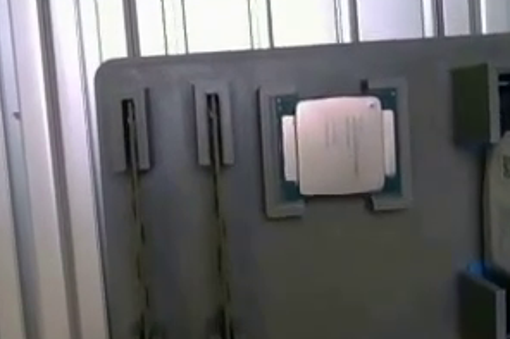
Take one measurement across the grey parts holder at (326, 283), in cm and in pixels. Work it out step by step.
Actual span ≈ 17.5 cm
Edges: (105, 269), (481, 246)
Span in the image = √((481 − 105)² + (269 − 246)²) = 377 px
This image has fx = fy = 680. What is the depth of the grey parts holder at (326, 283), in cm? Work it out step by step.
Distance from the camera = focal length × actual span / span in the image = 680 × 17.5 / 377 = 31.6 cm
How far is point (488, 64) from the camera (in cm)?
26.8
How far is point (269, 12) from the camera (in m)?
0.315
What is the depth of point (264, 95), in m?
0.298
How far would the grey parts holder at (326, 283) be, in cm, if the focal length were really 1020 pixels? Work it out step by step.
Distance from the camera = focal length × actual span / span in the image = 1020 × 17.5 / 377 = 47.3 cm
